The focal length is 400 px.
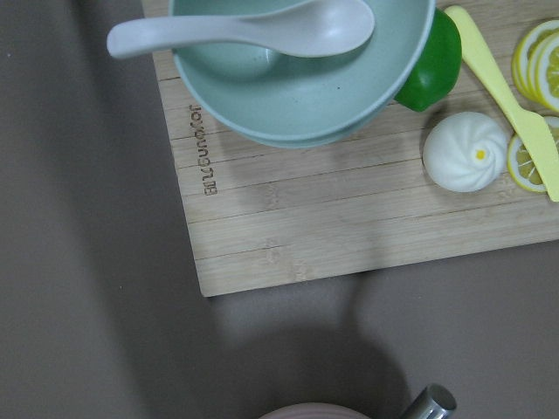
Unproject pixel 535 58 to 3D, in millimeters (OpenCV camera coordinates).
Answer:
(188, -110, 296)

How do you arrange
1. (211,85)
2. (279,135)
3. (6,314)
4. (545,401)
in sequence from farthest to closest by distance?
(545,401)
(6,314)
(211,85)
(279,135)

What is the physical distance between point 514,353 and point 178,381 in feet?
0.999

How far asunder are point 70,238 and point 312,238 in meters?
0.203

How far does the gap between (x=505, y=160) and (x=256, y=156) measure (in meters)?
0.184

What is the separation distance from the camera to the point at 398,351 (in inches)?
14.27

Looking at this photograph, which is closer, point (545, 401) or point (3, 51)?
point (3, 51)

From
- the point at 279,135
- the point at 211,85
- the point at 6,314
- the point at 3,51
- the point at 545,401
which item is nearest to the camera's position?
the point at 279,135

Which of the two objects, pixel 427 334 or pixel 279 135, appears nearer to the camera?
pixel 279 135

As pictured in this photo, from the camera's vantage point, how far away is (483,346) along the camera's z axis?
36.3 centimetres

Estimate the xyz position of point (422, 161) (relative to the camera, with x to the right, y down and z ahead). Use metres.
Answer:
(0.113, -0.037, 0.322)

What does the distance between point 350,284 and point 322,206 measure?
7.7 cm

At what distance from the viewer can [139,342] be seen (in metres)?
0.356

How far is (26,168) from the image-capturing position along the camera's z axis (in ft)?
1.081

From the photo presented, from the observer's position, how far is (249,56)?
258 mm

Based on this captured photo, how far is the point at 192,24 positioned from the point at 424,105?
0.537 feet

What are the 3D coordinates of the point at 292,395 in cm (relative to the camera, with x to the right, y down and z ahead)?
(1.1, 17.1, 36.7)

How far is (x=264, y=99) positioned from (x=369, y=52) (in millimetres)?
68

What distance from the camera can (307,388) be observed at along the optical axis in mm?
366

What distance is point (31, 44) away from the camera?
314mm

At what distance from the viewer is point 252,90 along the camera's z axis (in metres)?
0.251

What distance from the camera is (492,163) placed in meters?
0.287

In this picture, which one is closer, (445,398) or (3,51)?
(445,398)
